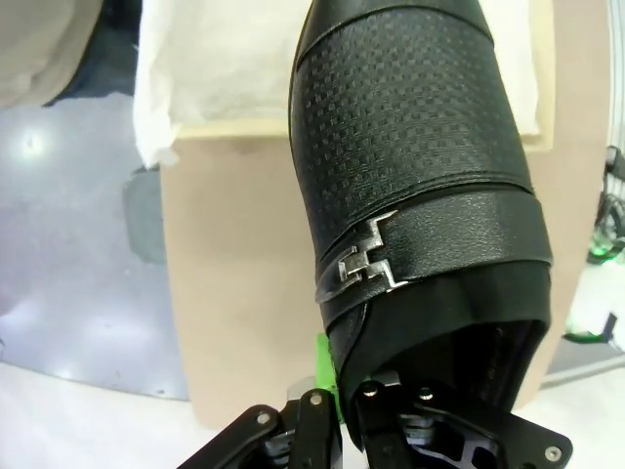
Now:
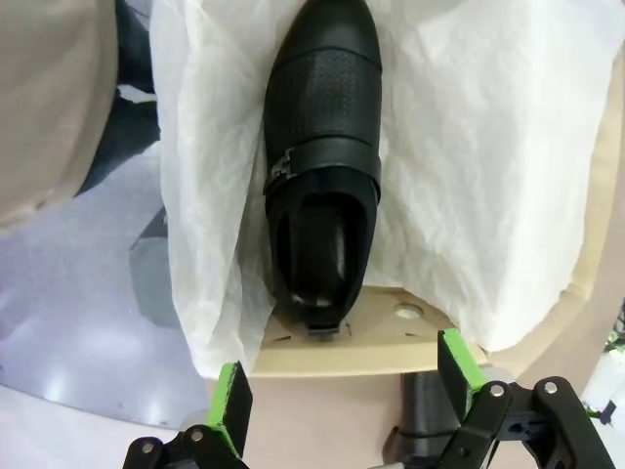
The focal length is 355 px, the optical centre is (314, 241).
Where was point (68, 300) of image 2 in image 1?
[67, 266]
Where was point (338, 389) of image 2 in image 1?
[296, 242]
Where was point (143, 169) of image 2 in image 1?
hidden
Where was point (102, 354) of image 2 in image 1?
[100, 320]
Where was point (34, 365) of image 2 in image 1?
[35, 339]
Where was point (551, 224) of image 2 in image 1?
hidden
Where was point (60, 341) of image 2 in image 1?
[59, 310]
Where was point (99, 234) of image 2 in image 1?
[97, 196]
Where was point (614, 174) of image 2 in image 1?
[548, 26]
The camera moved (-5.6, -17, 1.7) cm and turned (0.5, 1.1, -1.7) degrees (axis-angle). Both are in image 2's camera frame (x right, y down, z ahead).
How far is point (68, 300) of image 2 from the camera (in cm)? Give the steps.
Same point in image 1: (67, 266)
Lens distortion: too large to triangulate
Estimated depth ≈ 130.0 cm
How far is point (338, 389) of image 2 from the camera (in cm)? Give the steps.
Same point in image 1: (296, 242)
Lens distortion: too large to triangulate
Estimated depth ≈ 39.2 cm
